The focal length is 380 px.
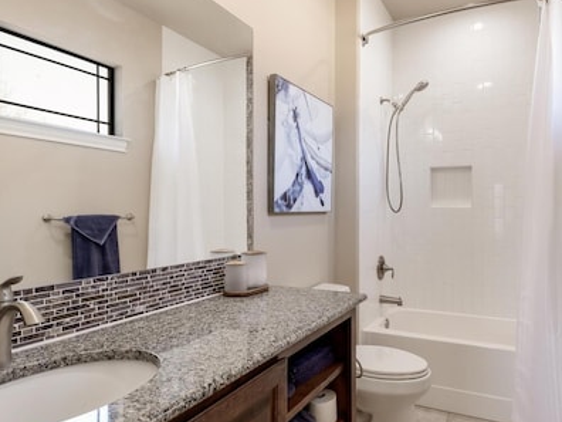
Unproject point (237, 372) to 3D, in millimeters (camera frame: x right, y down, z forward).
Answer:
(-90, 359, 866)

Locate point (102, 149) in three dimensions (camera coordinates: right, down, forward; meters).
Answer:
(-0.51, -0.18, 1.21)

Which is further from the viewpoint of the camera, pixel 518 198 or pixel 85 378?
pixel 518 198

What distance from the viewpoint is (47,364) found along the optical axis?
940mm

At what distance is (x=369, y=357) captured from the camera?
198 cm

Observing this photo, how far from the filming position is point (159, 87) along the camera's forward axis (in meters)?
1.37

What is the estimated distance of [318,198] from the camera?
7.27 ft

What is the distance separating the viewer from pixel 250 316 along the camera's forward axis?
129 centimetres

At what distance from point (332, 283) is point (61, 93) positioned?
1.76 m

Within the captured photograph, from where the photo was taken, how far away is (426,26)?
2924 millimetres

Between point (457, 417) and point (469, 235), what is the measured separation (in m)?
1.26

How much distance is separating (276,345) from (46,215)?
68cm

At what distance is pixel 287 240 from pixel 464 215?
158 centimetres

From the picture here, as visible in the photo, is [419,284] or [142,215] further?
[419,284]

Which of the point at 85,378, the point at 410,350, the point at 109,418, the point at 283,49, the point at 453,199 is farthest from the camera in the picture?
the point at 453,199

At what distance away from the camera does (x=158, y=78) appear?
54.0 inches

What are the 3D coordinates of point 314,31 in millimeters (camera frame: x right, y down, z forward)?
(209, -1051, 2264)

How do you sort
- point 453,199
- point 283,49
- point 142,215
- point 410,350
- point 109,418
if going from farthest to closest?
point 453,199 > point 410,350 > point 283,49 > point 142,215 > point 109,418

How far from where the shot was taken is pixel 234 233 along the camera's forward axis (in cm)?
172

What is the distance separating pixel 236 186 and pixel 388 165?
1625 millimetres

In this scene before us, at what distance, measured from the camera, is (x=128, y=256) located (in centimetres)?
129

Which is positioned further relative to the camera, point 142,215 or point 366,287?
point 366,287

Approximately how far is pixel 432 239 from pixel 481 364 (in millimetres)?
1037
